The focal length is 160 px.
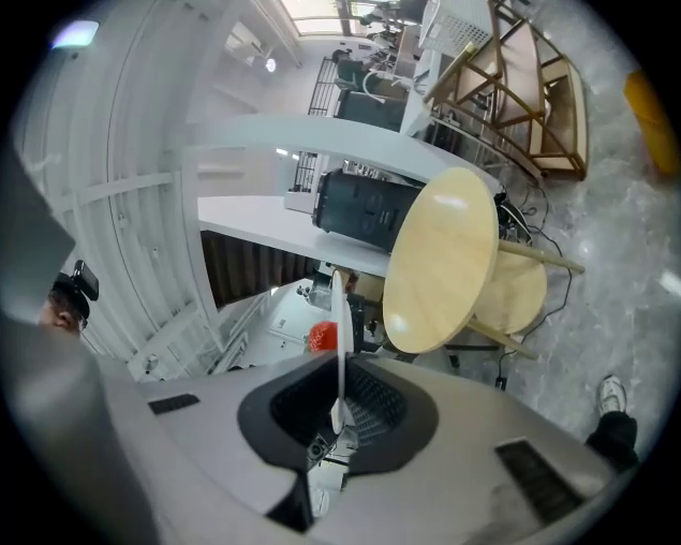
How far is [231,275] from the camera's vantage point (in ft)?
6.76

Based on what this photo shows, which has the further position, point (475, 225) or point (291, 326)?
point (291, 326)

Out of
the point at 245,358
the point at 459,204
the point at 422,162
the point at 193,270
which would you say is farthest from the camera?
the point at 245,358

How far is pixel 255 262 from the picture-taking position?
2.35 meters

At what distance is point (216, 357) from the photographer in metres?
2.20

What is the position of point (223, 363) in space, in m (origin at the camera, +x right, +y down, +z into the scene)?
(-1.737, 1.362, 1.932)

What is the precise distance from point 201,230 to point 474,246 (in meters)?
2.14

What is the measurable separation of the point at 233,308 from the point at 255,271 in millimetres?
660

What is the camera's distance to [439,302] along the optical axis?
323mm

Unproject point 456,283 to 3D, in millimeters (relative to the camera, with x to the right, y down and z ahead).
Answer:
(229, 23, 281)

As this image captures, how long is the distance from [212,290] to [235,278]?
36.9 centimetres

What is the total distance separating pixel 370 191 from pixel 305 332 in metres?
2.72

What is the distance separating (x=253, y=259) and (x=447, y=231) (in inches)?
99.18

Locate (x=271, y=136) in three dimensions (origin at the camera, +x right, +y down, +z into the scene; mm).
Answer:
(-430, -846, 784)

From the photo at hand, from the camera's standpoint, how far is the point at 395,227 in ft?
3.11

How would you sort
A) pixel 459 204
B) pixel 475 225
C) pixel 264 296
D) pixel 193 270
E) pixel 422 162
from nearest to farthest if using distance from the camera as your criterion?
pixel 475 225 → pixel 459 204 → pixel 422 162 → pixel 193 270 → pixel 264 296

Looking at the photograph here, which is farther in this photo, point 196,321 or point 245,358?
point 245,358

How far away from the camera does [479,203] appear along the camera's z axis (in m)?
0.25

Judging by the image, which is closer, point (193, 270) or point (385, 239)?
point (385, 239)

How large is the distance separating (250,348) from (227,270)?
1.40 metres

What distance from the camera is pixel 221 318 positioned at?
1954mm

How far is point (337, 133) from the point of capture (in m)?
0.75

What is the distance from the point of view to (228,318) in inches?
81.37
